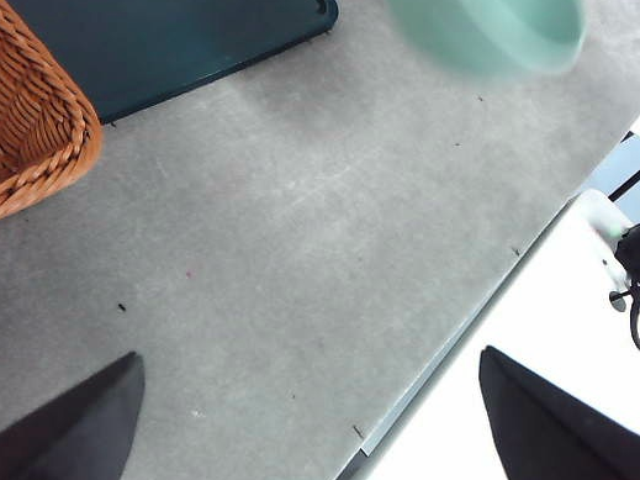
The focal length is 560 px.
### What is the distance between the camera and the point at (127,10)? (in centimetres) Answer in a sentence.
From the lens, the point at (127,10) is about 39.5 cm away.

### Say which is nearer to the lens: the point at (94,407) or the point at (349,168). Answer in a sentence.
Looking at the point at (94,407) and the point at (349,168), the camera sits closer to the point at (94,407).

### Does the point at (639,400) or the point at (173,32) sit farther from the camera? Answer in a sentence.
Of the point at (639,400) and the point at (173,32), the camera is farther from the point at (639,400).

### Let me know the depth of the point at (296,16). (in centimetres) Tell me briefly.
The point at (296,16) sits 47.0 cm from the camera.

### How far into the scene is the point at (212,79), counting from the camera? (in centimetres) Answer in a sentence.
Seen from the camera, the point at (212,79) lies at a depth of 40.6 cm.

